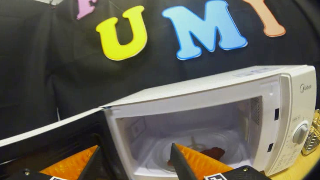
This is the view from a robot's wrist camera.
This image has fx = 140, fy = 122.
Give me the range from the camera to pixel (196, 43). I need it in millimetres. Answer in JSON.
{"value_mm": 585}
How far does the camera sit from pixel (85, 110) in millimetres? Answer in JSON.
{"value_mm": 740}
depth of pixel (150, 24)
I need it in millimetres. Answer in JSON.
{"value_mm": 632}
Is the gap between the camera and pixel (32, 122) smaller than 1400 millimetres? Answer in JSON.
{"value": true}
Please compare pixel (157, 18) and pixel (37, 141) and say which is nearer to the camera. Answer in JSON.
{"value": "pixel (37, 141)"}
